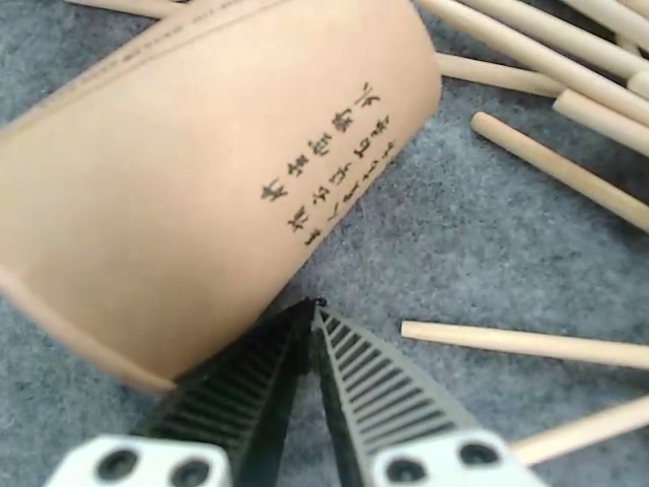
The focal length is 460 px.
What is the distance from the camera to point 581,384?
0.12m

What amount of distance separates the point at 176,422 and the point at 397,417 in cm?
3.9

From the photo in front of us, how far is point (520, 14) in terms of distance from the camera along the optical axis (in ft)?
0.41

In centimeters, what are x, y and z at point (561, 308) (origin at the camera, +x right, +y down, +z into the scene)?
(6.5, 1.8, 12.6)

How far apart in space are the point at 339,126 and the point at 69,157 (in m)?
0.05

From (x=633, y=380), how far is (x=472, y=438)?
78 mm

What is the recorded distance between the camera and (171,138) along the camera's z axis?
0.08 m

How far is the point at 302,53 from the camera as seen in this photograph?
0.08m

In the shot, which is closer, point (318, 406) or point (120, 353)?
point (120, 353)

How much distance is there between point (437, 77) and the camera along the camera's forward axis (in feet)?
0.34

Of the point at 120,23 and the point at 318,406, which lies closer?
the point at 318,406

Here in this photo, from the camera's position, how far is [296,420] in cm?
13.4

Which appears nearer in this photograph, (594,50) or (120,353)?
(120,353)

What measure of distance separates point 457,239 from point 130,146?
0.300ft

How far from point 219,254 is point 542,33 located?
10.7 centimetres

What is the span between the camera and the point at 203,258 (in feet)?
0.27

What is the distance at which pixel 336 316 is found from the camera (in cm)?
11.5

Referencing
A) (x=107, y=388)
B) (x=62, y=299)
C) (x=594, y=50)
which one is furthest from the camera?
(x=107, y=388)

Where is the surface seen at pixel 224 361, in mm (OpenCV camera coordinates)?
(-21, 25, 98)

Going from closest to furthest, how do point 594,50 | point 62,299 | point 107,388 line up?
1. point 62,299
2. point 594,50
3. point 107,388

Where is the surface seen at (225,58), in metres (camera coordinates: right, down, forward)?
(-0.017, -0.032, 0.080)

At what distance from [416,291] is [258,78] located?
0.253ft

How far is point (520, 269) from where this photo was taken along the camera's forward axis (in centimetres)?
12.9
